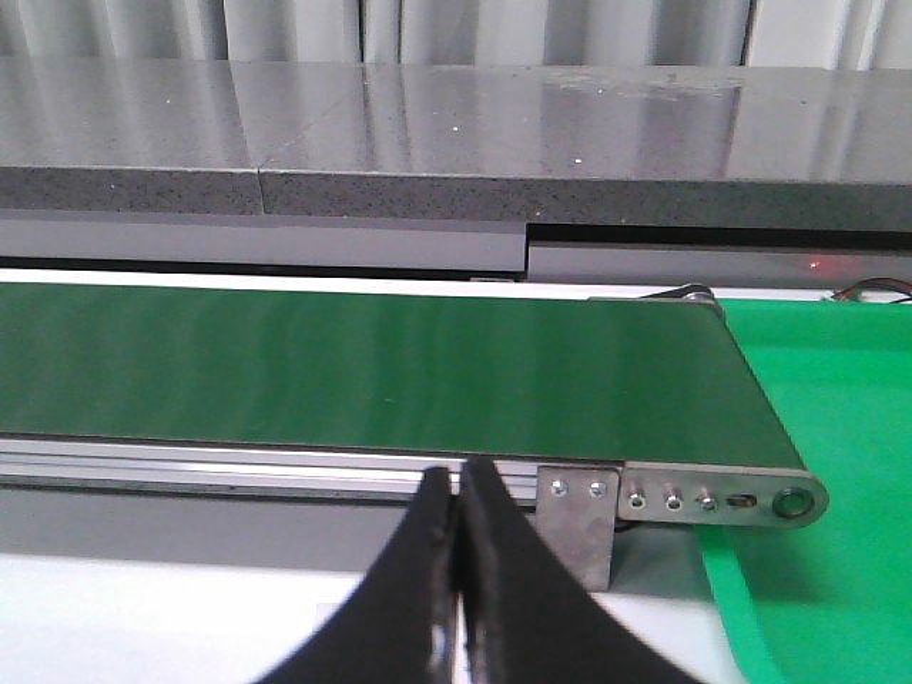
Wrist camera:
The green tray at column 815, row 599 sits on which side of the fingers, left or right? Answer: right
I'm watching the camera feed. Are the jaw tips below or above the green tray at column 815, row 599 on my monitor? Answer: above
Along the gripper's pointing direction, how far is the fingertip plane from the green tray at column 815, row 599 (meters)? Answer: 0.148m
